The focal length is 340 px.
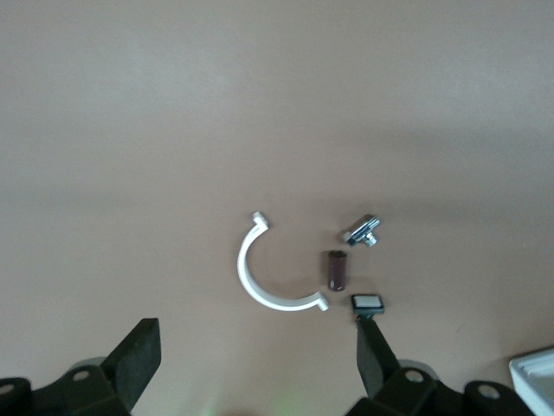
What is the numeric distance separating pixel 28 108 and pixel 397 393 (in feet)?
2.013

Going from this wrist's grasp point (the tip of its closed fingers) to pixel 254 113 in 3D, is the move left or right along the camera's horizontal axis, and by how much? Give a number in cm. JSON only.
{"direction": "left", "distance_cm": 2.6}

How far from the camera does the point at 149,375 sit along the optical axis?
0.459 feet

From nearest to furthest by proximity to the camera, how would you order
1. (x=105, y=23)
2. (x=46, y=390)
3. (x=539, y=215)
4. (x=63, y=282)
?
(x=46, y=390) → (x=105, y=23) → (x=539, y=215) → (x=63, y=282)

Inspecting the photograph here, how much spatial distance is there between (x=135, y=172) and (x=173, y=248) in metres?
0.136

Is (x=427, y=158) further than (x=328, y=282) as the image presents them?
No

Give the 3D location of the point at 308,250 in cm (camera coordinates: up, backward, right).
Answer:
(-6.3, -55.2, 4.7)

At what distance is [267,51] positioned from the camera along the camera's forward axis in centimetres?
46.5

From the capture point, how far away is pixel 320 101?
0.482m

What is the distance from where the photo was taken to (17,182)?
537 mm

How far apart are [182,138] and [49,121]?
0.204 m

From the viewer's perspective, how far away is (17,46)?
1.559 ft

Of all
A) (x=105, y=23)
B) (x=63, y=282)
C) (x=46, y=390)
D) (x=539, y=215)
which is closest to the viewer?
(x=46, y=390)

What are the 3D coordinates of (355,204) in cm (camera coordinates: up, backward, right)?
(1.2, -52.6, 11.8)

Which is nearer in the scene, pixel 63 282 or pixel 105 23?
pixel 105 23

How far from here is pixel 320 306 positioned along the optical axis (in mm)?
560

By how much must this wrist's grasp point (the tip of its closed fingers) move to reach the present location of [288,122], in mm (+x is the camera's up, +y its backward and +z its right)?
(193, -329, 23)

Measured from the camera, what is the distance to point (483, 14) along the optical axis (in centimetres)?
44.1

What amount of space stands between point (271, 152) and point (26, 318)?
549mm

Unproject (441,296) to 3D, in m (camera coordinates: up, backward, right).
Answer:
(-0.145, -0.570, 0.277)

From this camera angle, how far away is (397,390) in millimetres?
99

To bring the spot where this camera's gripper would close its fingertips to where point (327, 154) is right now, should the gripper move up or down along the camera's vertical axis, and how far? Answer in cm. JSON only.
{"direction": "up", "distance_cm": 14.8}

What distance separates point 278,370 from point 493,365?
395mm

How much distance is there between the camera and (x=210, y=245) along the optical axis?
0.557 metres

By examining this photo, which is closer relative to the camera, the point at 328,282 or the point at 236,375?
the point at 328,282

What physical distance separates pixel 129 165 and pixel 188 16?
9.13 inches

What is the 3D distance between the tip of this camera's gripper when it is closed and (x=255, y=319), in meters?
0.453
